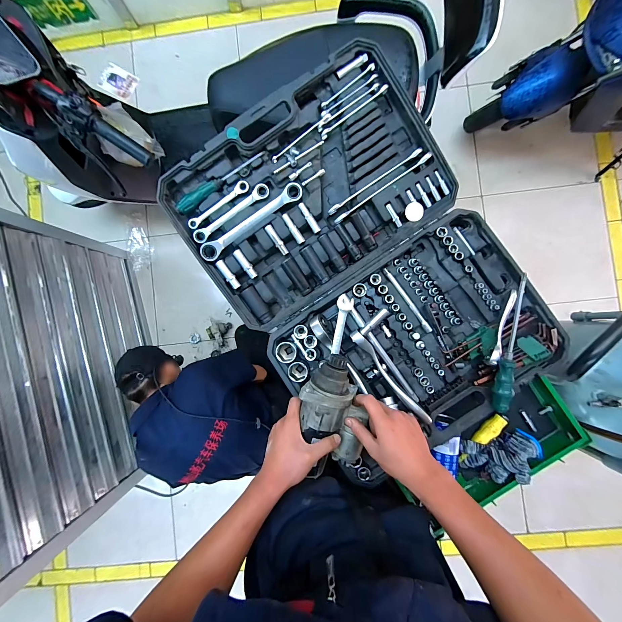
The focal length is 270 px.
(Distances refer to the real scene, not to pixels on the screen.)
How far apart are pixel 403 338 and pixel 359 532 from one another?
32.0 cm

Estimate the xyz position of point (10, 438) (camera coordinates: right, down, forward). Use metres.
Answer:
(-0.838, 0.355, 0.742)

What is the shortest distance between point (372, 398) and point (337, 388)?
59 mm

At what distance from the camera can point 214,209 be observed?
0.51m

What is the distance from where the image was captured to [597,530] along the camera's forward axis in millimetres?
1311

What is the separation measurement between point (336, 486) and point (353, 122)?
655mm

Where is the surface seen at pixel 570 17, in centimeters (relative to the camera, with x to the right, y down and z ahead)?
(130.2, -147.2, 133.3)

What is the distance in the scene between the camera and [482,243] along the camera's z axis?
514 mm

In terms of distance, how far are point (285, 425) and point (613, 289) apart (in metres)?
1.80

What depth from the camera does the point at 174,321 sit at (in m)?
1.47

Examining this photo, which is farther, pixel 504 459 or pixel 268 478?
pixel 504 459

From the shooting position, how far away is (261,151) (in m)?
0.50

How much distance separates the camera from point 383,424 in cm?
40.7

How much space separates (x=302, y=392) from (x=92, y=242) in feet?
4.39

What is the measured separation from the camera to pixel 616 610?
4.362 feet

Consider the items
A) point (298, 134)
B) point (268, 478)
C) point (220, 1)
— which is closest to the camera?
point (268, 478)

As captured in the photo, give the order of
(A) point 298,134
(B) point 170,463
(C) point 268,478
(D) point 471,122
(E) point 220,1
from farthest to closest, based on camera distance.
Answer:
(E) point 220,1 > (D) point 471,122 > (B) point 170,463 > (A) point 298,134 > (C) point 268,478

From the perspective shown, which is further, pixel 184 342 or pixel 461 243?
pixel 184 342

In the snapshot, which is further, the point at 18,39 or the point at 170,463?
the point at 170,463

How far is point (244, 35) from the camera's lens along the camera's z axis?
145.3 centimetres

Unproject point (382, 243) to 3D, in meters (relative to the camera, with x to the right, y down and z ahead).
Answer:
(0.143, -0.134, 0.531)

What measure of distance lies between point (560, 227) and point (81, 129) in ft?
6.01

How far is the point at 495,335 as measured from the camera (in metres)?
0.49
